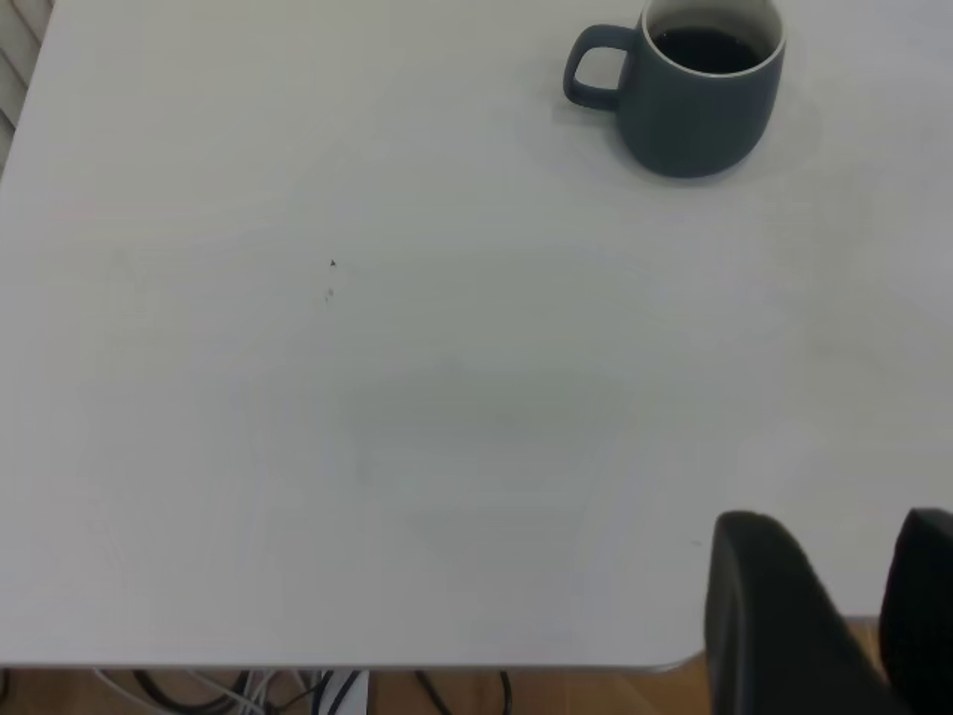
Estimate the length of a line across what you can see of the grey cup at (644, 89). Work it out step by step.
Real span ~ 13.5 cm
Edges: (563, 89), (778, 89)
Span in the image = 778 - 563 = 215 px
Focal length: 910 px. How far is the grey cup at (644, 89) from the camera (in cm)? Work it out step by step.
Distance from the camera = focal length * real span / span in the image = 910 * 13.5 / 215 = 57.1 cm
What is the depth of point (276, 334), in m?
0.535
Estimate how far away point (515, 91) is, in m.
0.613
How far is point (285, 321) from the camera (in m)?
0.538
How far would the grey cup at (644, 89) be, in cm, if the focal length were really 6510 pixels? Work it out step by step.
Distance from the camera = focal length * real span / span in the image = 6510 * 13.5 / 215 = 408.8 cm
